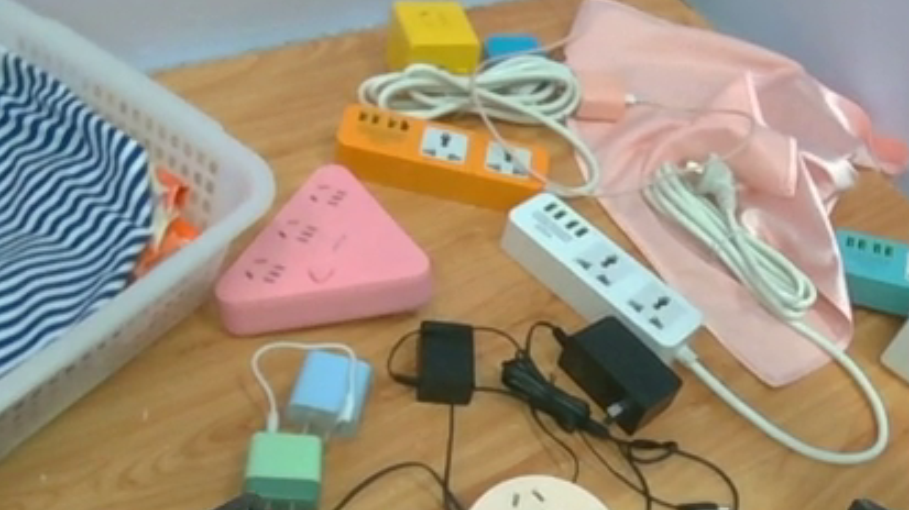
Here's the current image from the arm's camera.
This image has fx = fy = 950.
Prompt: Would pulling the socket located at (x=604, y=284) to the right bring it closer to the centre of the photo?
Response: no

Prompt: Suppose the image is mirrored top-to-bottom; is the socket then positioned lower in it than the black adapter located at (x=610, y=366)?
Response: yes

